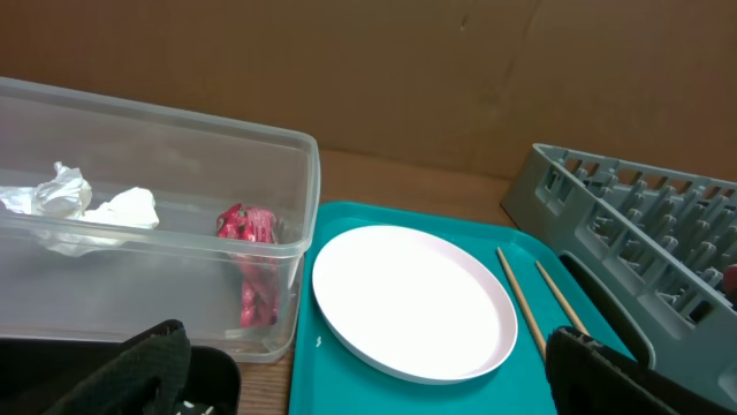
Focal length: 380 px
Operator: Under 300 mm from the camera, the point at column 310, row 129?
Robot: No.
Operator: In this picture, how far from the camera is the point at column 393, row 95? Report lengths in mm. A rough figure will do.
Robot: 578
Operator: Determine the distance from the point at column 388, row 391 to the point at column 455, row 304. Report lengths in mm. A rough figure will do.
Robot: 116
Operator: How far does the point at column 437, row 138 lie from the point of view of this shot? Report lengths in mm. A rough figure will do.
Robot: 626
Operator: Looking at this photo, is the point at column 74, row 158 or the point at column 388, row 391 farther from where the picture was taken?
Robot: point at column 74, row 158
Operator: How far away from the viewer does the point at column 618, row 93 sit? Report lengths in mm. A rough figure will do.
Robot: 623
